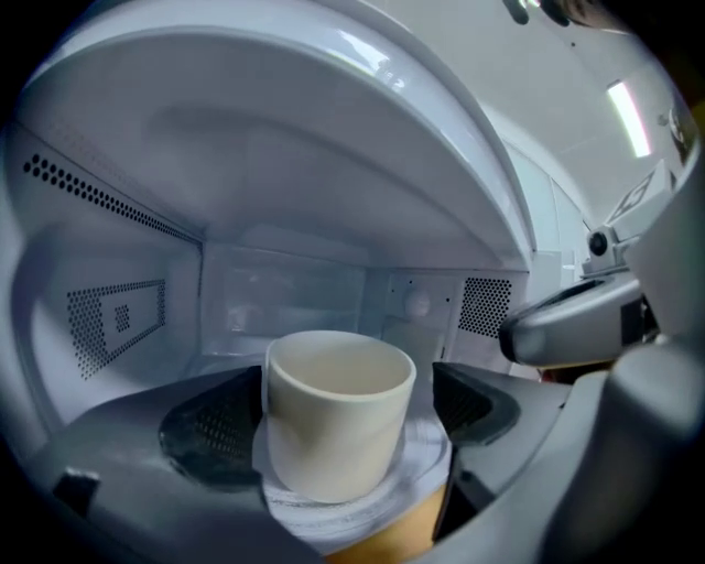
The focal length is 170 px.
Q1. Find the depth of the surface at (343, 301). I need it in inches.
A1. Its depth is about 12.7in.

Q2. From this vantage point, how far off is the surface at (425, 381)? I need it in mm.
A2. The depth is 188mm.

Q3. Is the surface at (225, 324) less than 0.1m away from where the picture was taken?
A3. No

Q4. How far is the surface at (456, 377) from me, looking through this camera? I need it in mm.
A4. It's about 53mm away.

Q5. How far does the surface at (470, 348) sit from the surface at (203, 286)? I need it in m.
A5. They're about 0.358m apart.

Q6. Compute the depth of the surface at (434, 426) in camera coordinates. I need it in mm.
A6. 141mm or so.

